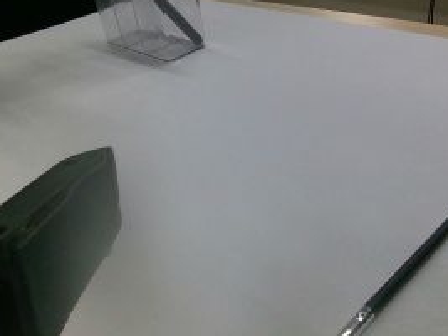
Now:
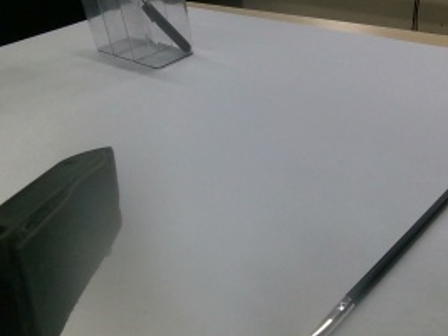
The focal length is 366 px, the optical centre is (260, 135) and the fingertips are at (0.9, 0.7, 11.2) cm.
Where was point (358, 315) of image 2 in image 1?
[378, 325]
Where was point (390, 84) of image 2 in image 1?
[407, 80]
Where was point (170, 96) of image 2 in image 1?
[181, 90]
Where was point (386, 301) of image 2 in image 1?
[408, 312]
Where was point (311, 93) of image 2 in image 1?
[325, 88]
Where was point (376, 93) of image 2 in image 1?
[393, 88]
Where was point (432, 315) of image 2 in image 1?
out of view
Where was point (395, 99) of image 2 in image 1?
[412, 96]
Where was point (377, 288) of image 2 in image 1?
[398, 297]
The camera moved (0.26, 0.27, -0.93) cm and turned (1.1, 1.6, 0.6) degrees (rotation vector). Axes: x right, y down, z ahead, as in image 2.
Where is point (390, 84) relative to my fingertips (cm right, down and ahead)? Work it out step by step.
In image 1: (407, 80)
Lens distortion: small
With the camera's turn undone = (407, 80) rotated by (-1.1, -1.6, -0.6) degrees = (394, 86)
Shift in x = 394 - 390 = 4 px, too small to triangulate
Depth by eye ≈ 33.9 cm
Right of the camera = (x - centre x) * depth / focal length = (390 - 260) * 33.9 / 366 = 12.0 cm
Down from the camera = (y - centre y) * depth / focal length = (84 - 135) * 33.9 / 366 = -4.7 cm
Offset = (right, down, depth) - fingertips = (12.0, -4.7, 33.9) - (0.9, 0.7, 11.2) = (11.1, -5.4, 22.7) cm
Would closing now pinch that exact spot? no
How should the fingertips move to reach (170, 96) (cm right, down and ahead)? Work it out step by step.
In image 1: (181, 90)
Lens distortion: small
With the camera's turn undone = (181, 90) rotated by (-1.1, -1.6, -0.6) degrees = (170, 98)
Shift in y = 98 - 96 = 2 px, too small to triangulate
Depth by eye ≈ 35.1 cm
Right of the camera = (x - centre x) * depth / focal length = (170 - 260) * 35.1 / 366 = -8.6 cm
Down from the camera = (y - centre y) * depth / focal length = (96 - 135) * 35.1 / 366 = -3.7 cm
Offset = (right, down, depth) - fingertips = (-8.6, -3.7, 35.1) - (0.9, 0.7, 11.2) = (-9.5, -4.4, 23.9) cm
Would closing now pinch that exact spot? no
